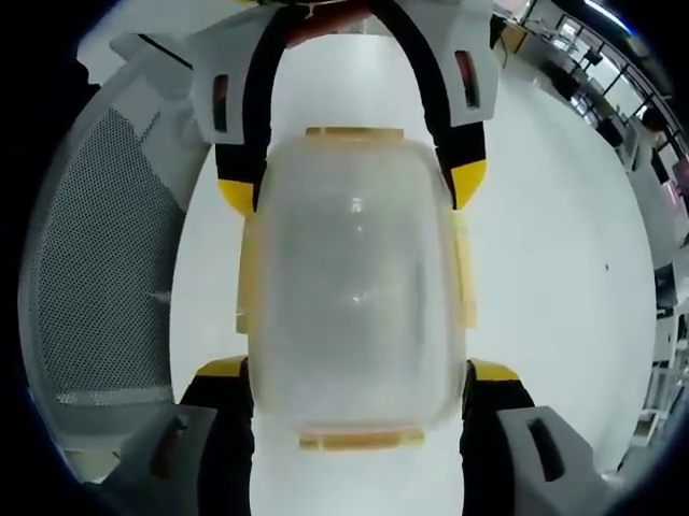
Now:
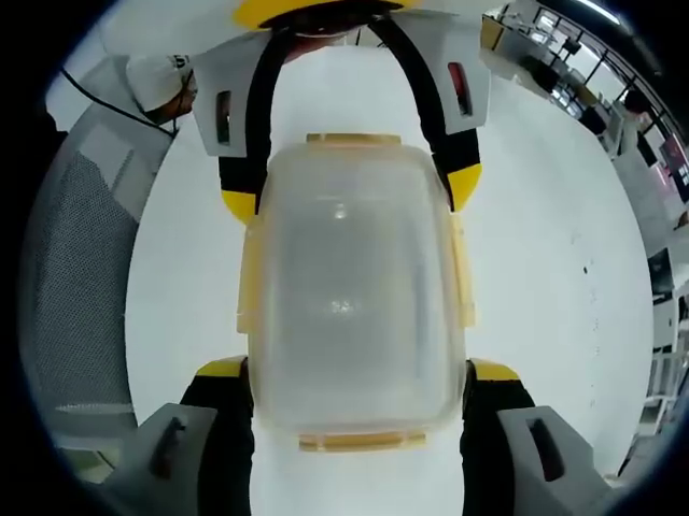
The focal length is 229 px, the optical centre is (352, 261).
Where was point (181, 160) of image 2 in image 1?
hidden
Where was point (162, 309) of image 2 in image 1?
[236, 274]
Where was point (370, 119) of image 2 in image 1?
hidden
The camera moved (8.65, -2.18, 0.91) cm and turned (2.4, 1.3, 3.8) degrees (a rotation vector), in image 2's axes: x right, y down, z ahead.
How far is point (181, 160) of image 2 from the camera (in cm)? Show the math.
Same point in image 1: hidden, so can't triangulate
Depth ≈ 21.3 cm
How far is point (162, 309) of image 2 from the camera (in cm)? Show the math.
Same point in image 1: (236, 274)
Lens distortion: too large to triangulate
Depth ≈ 16.1 cm
